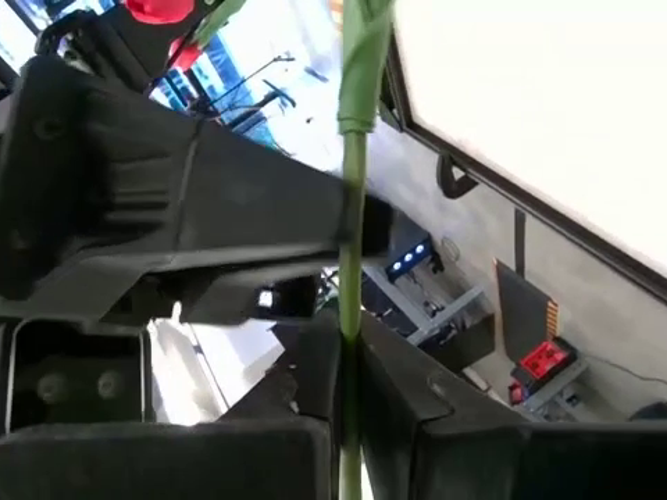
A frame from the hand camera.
(1) Where along the depth axis is point column 559, row 388, counting from the camera? In metres, please. Reply in plain English.
Solution: Point column 559, row 388 sits 2.96 meters from the camera.
(2) What is the distance between the camera and point column 425, row 128? In metres, please. Reply in plain English.
Solution: The camera is separated from point column 425, row 128 by 0.79 meters.
(3) Any idea how far point column 552, row 306 is from point column 478, row 214? In metres, please. Reply in plain English.
Solution: Straight-line distance, point column 552, row 306 to point column 478, row 214: 0.68 meters.
(4) Which is the closer of the two, point column 434, row 296 or point column 478, row 214? Reply in plain English.
Solution: Comparing how far point column 434, row 296 and point column 478, row 214 are from the camera, the nearer is point column 478, row 214.
(5) Camera-to-point column 592, row 354 range? In metres, please. Reply in plain English.
Solution: The camera sees point column 592, row 354 at a depth of 2.66 meters.
(6) What's the distance from my viewpoint to point column 254, row 95? In metres, please. Reply in plain English.
Solution: The camera sees point column 254, row 95 at a depth of 4.44 meters.
(7) Tell me the distance from the camera to point column 552, row 306. In metres, please. Reply in plain English.
Solution: Along the camera's viewing axis, point column 552, row 306 is 2.69 meters out.
